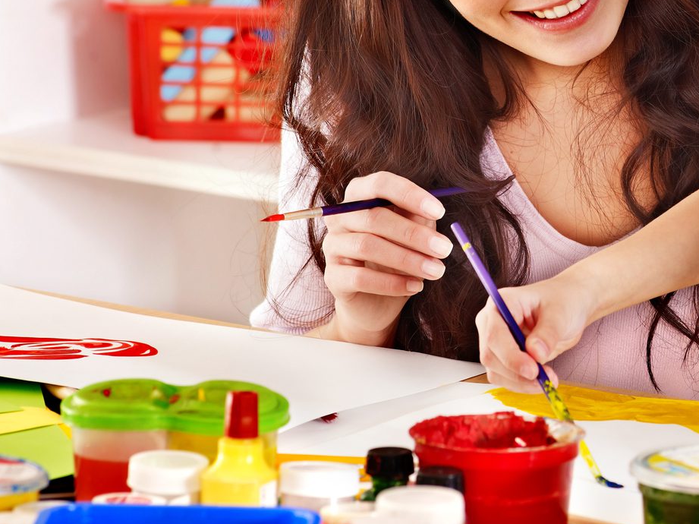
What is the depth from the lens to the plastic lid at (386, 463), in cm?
188.9
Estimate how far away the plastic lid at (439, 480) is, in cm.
186.5
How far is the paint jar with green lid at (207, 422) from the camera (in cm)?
195.2
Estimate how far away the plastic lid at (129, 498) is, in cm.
186.6
